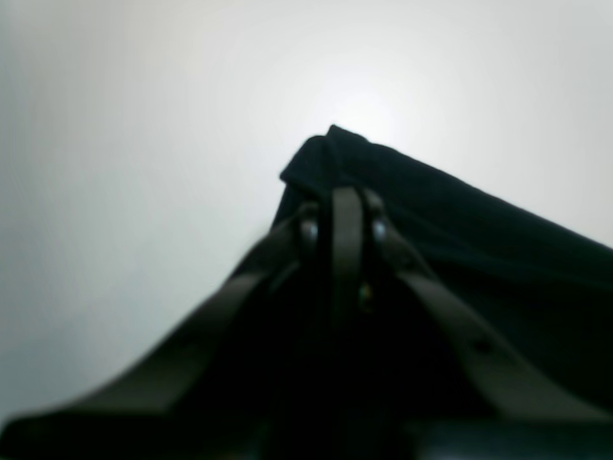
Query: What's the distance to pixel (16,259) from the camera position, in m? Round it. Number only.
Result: 0.14
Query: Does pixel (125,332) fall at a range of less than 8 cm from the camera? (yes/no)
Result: no
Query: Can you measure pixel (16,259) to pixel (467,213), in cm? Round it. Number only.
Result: 18
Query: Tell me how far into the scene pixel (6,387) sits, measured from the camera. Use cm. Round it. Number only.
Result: 13
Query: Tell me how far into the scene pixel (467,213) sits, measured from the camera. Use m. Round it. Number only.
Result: 0.15
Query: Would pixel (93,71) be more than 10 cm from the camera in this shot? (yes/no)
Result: yes
